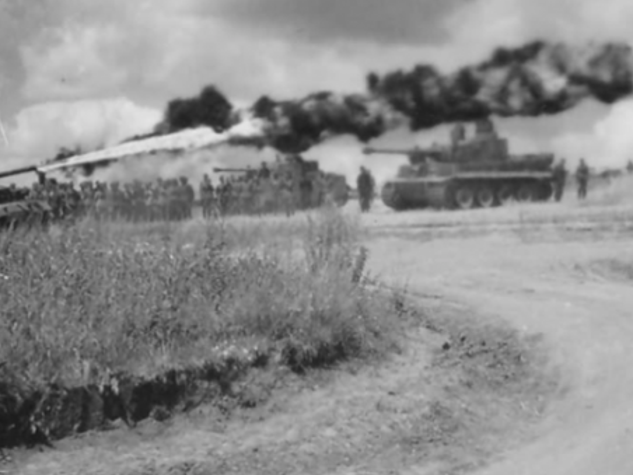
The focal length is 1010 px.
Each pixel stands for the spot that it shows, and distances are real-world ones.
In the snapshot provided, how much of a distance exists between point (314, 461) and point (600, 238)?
518 inches

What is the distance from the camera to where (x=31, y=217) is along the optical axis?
20157 mm

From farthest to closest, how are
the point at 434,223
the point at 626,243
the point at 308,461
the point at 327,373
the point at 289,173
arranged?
the point at 289,173 > the point at 434,223 > the point at 626,243 > the point at 327,373 > the point at 308,461

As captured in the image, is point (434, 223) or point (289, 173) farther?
point (289, 173)

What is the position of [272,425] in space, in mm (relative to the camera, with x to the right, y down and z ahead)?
(-348, 1483, 7990)

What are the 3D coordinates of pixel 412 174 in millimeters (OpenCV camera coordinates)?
(3508, -2304, 36729)

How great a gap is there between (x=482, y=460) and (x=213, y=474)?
82.4 inches

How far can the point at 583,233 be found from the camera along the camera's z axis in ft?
66.0

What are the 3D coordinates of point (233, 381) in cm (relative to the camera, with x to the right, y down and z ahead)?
(-70, 121, 847)

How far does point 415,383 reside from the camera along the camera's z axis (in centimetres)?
923

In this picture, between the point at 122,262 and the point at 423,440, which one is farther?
the point at 122,262

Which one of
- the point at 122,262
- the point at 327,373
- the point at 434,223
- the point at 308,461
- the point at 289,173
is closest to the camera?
the point at 308,461

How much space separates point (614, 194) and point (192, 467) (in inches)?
1238

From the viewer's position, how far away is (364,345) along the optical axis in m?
9.85

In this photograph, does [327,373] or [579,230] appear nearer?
[327,373]

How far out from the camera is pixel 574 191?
145 ft

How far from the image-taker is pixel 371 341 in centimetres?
1007

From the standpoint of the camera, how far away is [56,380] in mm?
7526

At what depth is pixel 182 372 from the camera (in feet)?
26.8

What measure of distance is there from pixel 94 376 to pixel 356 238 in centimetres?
773

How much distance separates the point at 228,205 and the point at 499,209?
30.2ft

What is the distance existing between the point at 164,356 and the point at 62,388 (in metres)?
1.01

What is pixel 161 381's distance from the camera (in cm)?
801
